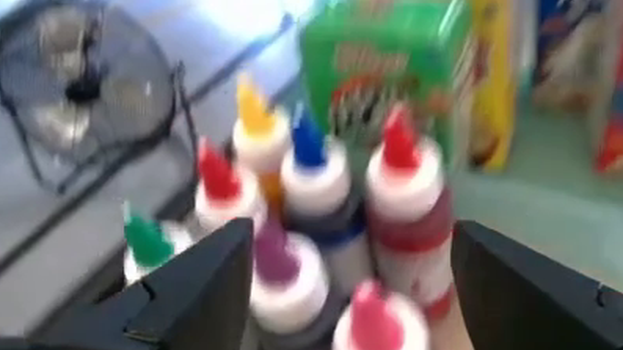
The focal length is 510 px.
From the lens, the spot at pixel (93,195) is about 1670 millimeters away.
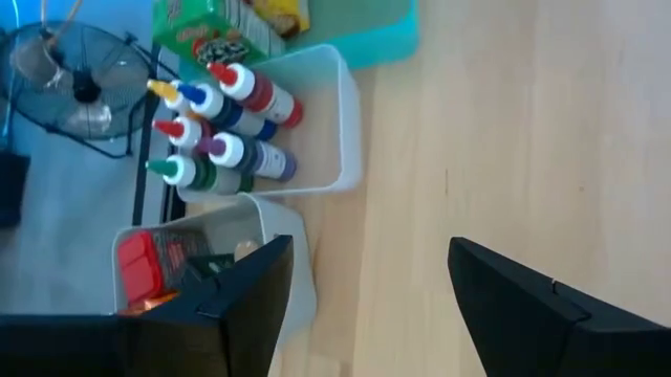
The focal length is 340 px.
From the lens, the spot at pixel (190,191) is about 333 millimeters away.
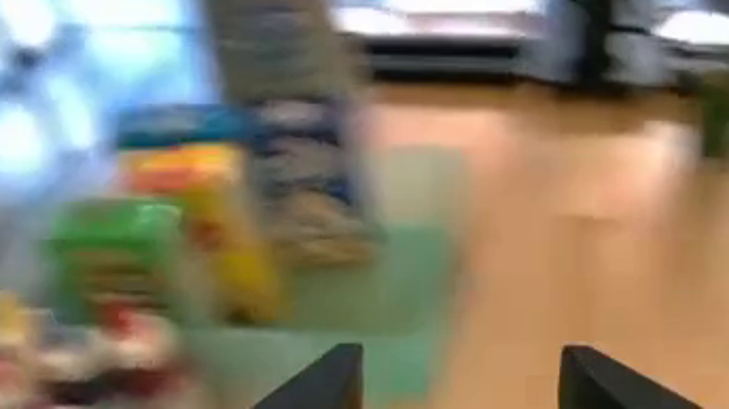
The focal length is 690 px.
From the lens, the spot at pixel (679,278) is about 466 millimeters away.
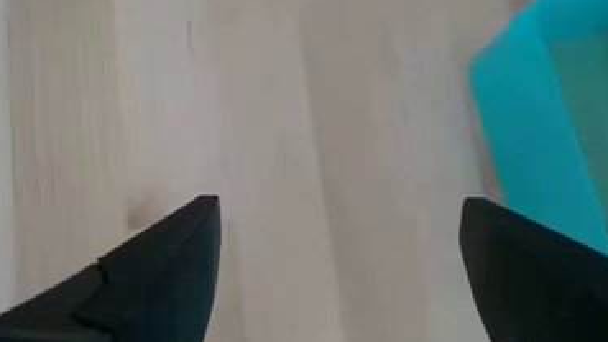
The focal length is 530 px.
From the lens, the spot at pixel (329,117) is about 277 millimeters away.
